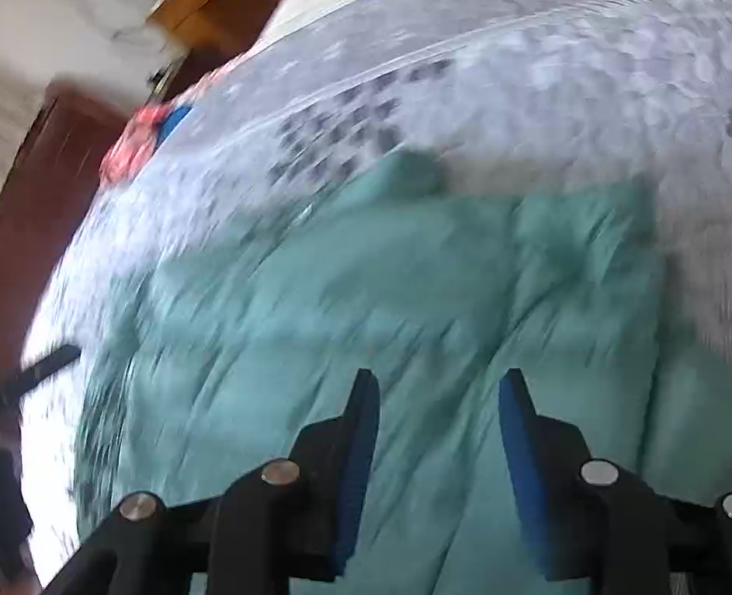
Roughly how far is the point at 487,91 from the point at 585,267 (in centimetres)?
17.5

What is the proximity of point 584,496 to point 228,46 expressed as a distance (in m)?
3.229

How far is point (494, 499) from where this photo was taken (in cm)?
15.2

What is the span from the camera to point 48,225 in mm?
2077

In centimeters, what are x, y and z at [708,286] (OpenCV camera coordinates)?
(15.0, -0.3, 17.2)

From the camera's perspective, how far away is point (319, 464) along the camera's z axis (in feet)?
0.280

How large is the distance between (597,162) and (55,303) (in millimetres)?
756

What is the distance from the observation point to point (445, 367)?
7.14 inches

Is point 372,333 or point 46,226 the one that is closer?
point 372,333

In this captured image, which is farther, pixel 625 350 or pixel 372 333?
pixel 372 333

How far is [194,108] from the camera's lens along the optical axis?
0.563 metres

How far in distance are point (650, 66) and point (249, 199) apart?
1.066 feet

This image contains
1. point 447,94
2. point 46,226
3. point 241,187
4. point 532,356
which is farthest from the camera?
point 46,226

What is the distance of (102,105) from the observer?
2278 millimetres

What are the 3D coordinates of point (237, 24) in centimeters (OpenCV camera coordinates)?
(-84.5, -164.9, 253.0)

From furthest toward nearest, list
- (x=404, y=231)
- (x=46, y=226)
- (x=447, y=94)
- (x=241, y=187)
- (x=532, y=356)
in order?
(x=46, y=226)
(x=241, y=187)
(x=447, y=94)
(x=404, y=231)
(x=532, y=356)

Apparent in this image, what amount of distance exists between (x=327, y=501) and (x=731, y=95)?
273mm

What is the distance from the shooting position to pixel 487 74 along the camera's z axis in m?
0.287

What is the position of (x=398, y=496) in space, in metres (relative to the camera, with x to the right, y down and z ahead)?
(0.011, 0.077, 0.174)

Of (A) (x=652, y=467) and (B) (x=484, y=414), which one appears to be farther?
(B) (x=484, y=414)

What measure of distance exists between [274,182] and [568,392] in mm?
308

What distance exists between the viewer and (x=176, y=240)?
0.477 m

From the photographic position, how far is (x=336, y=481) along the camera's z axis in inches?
3.19
